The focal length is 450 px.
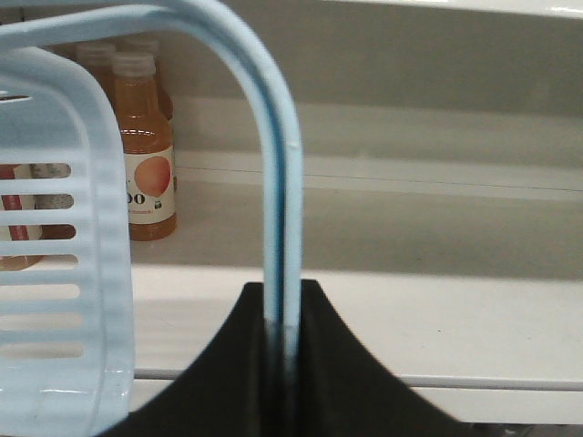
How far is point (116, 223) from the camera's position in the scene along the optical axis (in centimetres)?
23.1

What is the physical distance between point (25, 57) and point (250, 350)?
157mm

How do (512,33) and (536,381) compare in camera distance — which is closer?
(536,381)

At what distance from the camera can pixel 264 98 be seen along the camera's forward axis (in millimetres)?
100

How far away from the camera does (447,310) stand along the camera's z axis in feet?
1.38

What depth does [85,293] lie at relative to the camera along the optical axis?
234mm

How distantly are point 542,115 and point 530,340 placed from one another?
33.9cm

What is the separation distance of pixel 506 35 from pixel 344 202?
0.28 meters

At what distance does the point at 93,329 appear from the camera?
0.24 metres

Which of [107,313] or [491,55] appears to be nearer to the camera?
[107,313]

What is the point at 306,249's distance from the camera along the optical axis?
486mm

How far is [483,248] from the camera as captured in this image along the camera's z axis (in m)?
0.53

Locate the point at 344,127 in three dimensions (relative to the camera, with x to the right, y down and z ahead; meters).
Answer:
(0.087, -0.101, 0.616)

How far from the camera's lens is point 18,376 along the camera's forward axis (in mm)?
278

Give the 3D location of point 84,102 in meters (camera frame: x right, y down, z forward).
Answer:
(-0.088, -0.044, 0.203)

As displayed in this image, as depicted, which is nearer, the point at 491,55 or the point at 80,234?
the point at 80,234

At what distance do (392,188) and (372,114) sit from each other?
108mm
